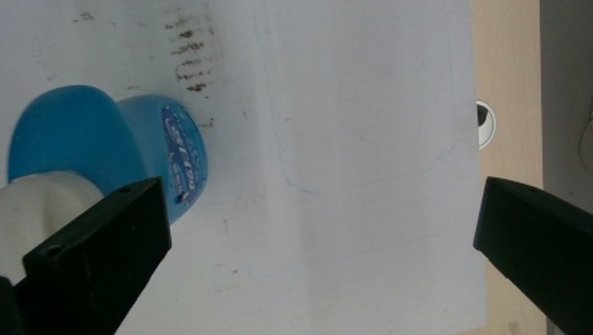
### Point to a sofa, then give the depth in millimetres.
Not in this picture.

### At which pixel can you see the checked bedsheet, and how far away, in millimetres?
Not in frame.

